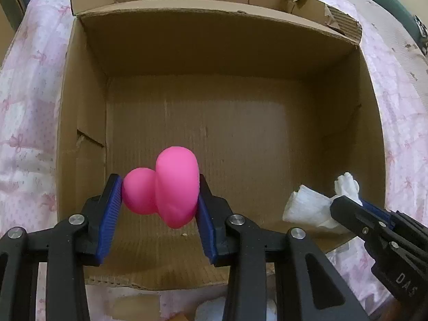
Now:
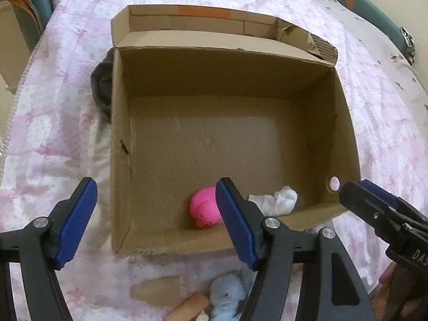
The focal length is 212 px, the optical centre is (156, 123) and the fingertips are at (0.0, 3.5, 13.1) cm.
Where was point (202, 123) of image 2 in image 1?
[196, 109]
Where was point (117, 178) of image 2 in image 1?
[67, 173]
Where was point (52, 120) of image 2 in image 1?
[24, 108]
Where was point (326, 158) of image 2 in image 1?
[344, 155]
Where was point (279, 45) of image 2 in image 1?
[291, 16]
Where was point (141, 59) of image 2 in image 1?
[110, 29]
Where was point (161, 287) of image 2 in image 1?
[138, 305]
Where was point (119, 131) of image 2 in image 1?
[74, 116]
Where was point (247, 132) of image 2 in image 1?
[251, 120]
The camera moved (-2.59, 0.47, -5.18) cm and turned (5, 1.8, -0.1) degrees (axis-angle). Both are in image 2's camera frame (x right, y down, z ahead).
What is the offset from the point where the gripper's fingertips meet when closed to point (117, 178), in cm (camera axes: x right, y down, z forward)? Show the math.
Match in image 1: (67, 173)
Lens distortion: too large to triangulate
Depth by eye ≈ 17.0 cm
Right of the camera = (x - centre x) * depth / focal length = (117 - 156) * 17.0 / 212 = -3.1 cm
Down from the camera = (y - centre y) * depth / focal length = (178 - 123) * 17.0 / 212 = 4.4 cm
Offset = (right, down, depth) - fingertips = (-3.1, 4.4, 17.0) - (0.0, 3.5, 13.1) = (-3.1, 0.9, 3.9) cm
Is that point where the fingertips would close? no
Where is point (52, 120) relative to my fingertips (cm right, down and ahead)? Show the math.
Match in image 1: (24, 108)
Lens distortion: too large to triangulate
Depth by eye ≈ 28.6 cm
Right of the camera ≈ -15.3 cm
Down from the camera ≈ -0.5 cm
Offset = (right, down, depth) - fingertips = (-15.3, -0.5, 28.6) - (0.0, 3.5, 13.1) = (-15.3, -4.0, 15.5) cm
Is that point where the fingertips would close? no
